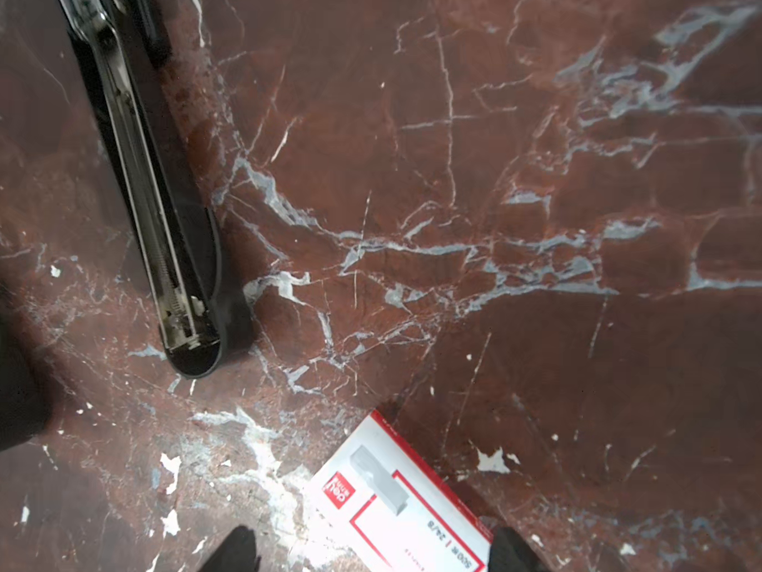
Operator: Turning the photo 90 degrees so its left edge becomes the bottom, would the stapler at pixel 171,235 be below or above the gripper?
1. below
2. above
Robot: 1. below
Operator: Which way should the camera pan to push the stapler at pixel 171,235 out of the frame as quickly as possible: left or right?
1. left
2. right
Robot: 2. right
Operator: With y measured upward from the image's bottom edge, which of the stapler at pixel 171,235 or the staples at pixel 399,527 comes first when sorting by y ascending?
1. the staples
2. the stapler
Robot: 1. the staples
